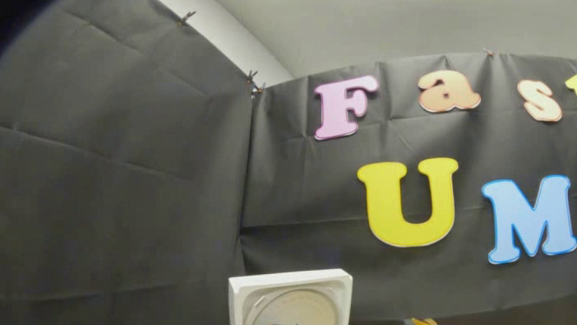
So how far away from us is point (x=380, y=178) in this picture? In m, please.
About 0.897 meters
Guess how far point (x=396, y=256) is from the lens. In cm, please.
About 77.0 centimeters
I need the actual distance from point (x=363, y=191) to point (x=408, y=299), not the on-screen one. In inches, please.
About 18.6 inches
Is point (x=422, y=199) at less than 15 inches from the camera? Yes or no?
No
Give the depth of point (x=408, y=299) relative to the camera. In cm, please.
About 68.8 centimeters
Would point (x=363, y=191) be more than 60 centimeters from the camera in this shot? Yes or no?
Yes
